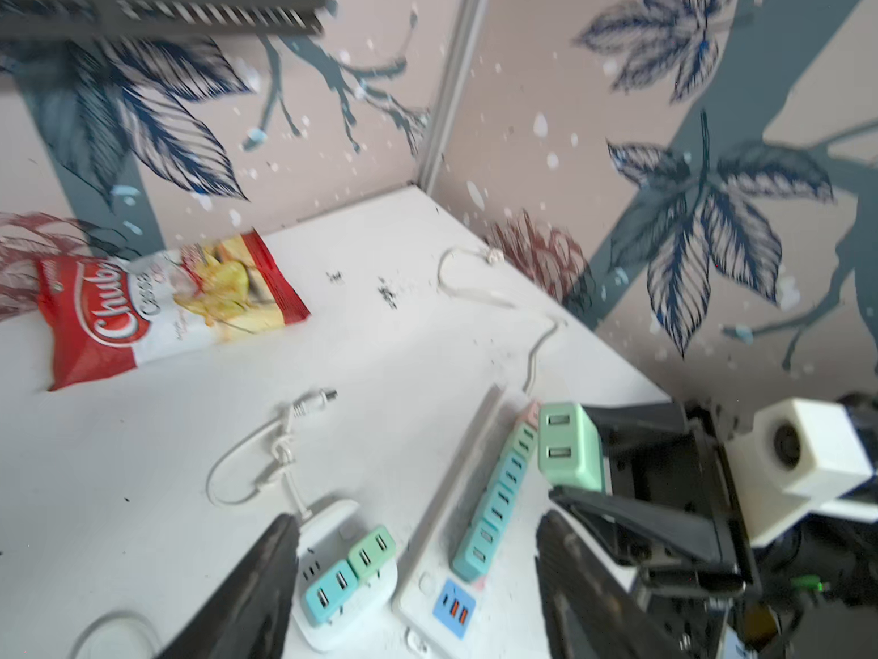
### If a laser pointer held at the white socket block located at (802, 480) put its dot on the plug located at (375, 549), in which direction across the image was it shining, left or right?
Left.

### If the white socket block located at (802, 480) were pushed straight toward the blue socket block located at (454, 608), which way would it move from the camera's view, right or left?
Left.

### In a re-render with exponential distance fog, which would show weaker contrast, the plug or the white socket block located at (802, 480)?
The plug.

